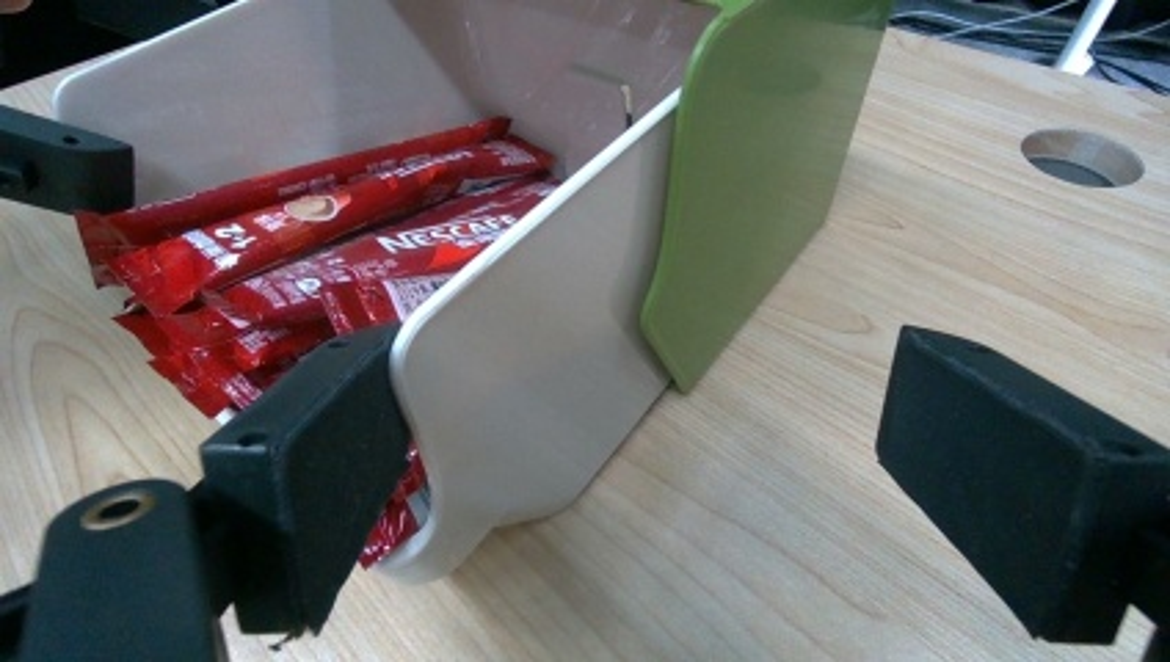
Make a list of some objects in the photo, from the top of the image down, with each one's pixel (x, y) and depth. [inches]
1. red coffee sachet: [448, 235]; 7.0 in
2. red coffee sachet: [351, 307]; 6.0 in
3. red coffee sachet: [202, 326]; 5.8 in
4. red coffee sachet: [255, 348]; 5.8 in
5. white plastic bin: [520, 379]; 4.9 in

